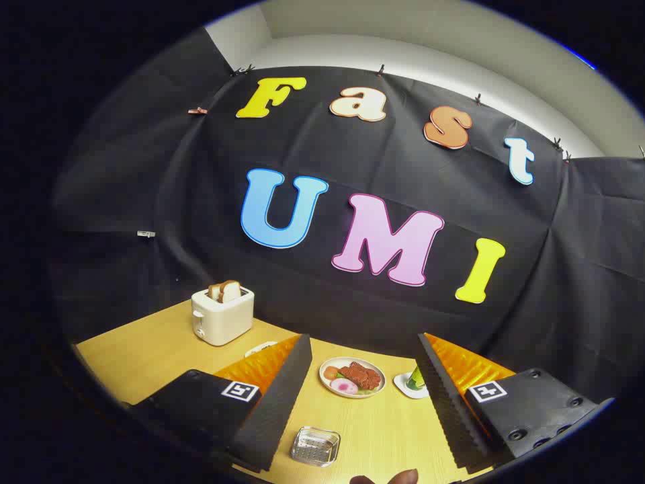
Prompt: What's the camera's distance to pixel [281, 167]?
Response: about 0.738 m

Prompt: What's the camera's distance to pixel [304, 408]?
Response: about 0.383 m

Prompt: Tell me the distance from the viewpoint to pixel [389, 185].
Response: about 0.675 m

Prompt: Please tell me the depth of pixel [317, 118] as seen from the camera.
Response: about 0.689 m

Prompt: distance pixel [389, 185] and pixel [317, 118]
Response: about 0.392 m

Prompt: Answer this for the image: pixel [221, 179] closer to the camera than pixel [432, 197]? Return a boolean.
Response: false

